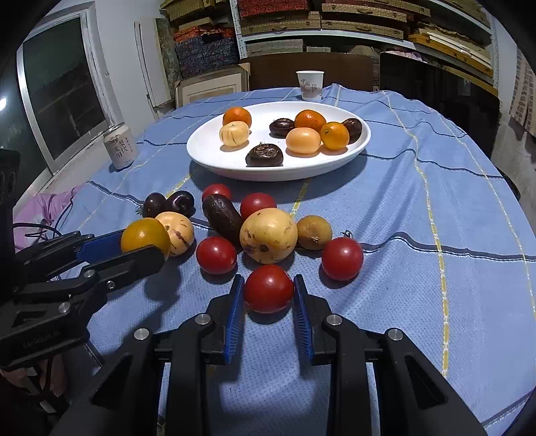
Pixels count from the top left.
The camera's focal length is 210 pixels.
What distance is the can from the camera at in meters? Use a full sentence.
Answer: From the lens, the can is about 0.304 metres away.
Would a 0.01 metres slot accommodate the red tomato at (268, 289) widthwise? Reply YES or NO.
Answer: NO
which one is more distant the white plate or the paper cup
Use a full sentence.
Answer: Comparing the white plate with the paper cup, the object at greater depth is the paper cup.
